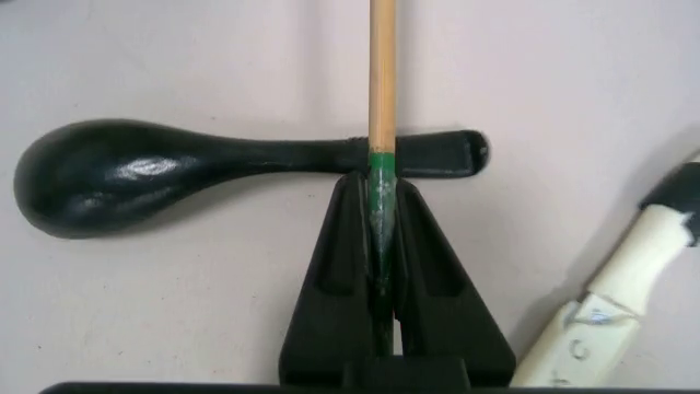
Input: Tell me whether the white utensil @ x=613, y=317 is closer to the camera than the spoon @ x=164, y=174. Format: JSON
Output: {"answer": false}
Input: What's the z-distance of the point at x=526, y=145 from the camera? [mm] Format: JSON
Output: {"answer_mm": 160}
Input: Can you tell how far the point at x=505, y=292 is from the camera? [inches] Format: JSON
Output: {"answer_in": 6.0}
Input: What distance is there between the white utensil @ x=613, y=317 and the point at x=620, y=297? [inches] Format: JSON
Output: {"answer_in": 0.4}
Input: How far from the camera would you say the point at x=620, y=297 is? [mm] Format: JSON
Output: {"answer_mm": 143}
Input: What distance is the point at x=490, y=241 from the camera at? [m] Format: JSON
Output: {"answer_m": 0.155}
